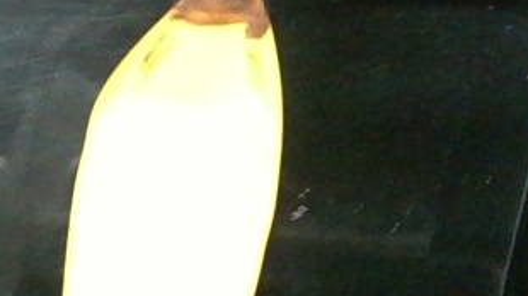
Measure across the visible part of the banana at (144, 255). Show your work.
Real span ≈ 3.3 cm
Edge pixels: (66, 243), (259, 274)
Span in the image = sqrt((259 - 66)^2 + (274 - 243)^2) = 195 px
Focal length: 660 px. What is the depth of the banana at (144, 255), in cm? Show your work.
Distance = focal length * real span / span in the image = 660 * 3.3 / 195 = 11.2 cm
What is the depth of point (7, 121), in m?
0.269
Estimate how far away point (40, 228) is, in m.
0.285
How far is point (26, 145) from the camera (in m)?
0.272
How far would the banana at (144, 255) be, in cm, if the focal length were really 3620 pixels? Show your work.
Distance = focal length * real span / span in the image = 3620 * 3.3 / 195 = 61.3 cm
